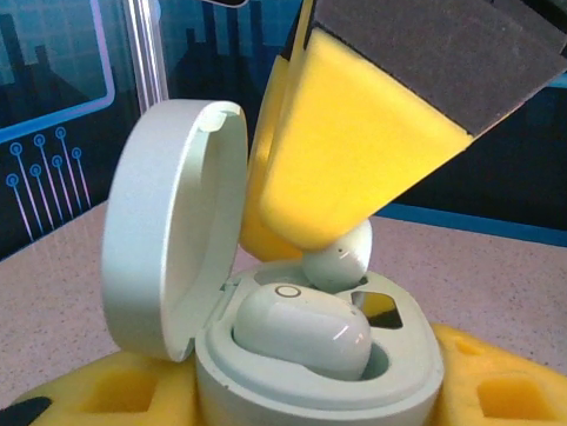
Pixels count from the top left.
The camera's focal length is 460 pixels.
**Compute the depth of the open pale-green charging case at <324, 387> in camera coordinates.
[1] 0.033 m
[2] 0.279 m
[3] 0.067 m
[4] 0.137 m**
[3] 0.067 m

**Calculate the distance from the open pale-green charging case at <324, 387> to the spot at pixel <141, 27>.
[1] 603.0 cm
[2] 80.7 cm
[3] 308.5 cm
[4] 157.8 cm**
[2] 80.7 cm

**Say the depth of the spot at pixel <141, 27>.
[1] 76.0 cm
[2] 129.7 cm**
[1] 76.0 cm

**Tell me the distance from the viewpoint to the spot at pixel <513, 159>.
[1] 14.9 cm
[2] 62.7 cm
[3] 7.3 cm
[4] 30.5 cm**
[2] 62.7 cm

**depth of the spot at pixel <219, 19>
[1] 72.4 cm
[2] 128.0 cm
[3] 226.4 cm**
[1] 72.4 cm

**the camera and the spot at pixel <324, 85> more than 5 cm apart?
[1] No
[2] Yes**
[2] Yes

